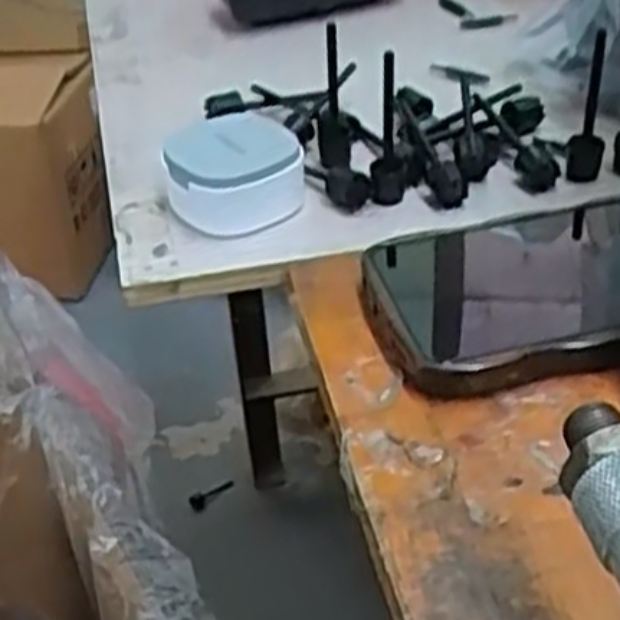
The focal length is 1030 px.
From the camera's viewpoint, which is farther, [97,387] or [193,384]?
[193,384]

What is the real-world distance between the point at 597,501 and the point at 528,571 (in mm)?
78

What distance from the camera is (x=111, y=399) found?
3.146ft

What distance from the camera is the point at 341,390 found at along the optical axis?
0.338m

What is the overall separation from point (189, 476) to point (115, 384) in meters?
0.323

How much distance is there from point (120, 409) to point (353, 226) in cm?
55.5

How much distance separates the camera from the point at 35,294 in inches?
40.50

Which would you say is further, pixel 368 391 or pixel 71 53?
pixel 71 53

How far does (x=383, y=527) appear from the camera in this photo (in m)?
0.293

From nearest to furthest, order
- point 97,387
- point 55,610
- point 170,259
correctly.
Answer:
1. point 170,259
2. point 55,610
3. point 97,387

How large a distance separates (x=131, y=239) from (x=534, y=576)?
0.726 feet

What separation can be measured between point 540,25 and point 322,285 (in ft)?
0.708

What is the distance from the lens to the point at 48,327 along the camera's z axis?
1028 millimetres

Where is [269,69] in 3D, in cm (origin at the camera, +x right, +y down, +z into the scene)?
(-2.2, -13.1, 57.4)

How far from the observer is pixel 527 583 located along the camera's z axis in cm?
27.5

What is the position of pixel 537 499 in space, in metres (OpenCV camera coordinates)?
(0.065, 0.055, 0.297)

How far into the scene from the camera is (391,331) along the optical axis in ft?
1.149

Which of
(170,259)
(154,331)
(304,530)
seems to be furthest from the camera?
(154,331)

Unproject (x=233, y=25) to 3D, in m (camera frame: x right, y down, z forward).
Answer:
(-0.042, -0.155, 0.573)

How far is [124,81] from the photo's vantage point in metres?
0.540

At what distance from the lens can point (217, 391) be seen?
1410mm

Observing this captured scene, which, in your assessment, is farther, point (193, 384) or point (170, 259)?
point (193, 384)

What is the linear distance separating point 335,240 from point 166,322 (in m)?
0.968
